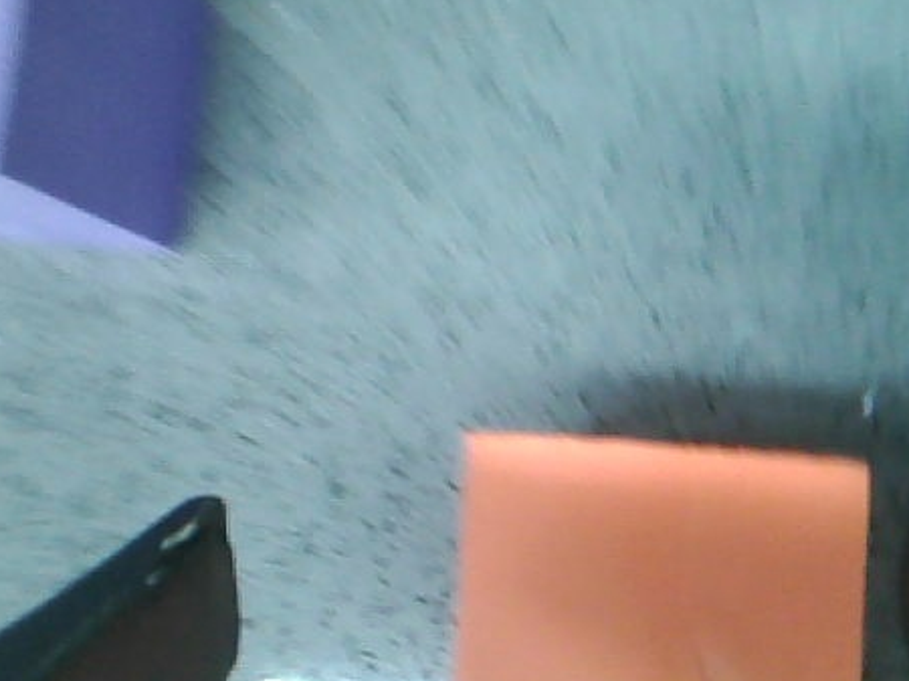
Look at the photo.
Lateral offset, tool tip to the purple cube?
Answer: left by 3.9 inches
Up-down offset from the TCP line to the purple cube, per the wrist camera?
Answer: up by 1.9 inches
Is the purple cube beyond where the jaws end up after a 9 inches advance along their pointing direction? Return a boolean.
Answer: false
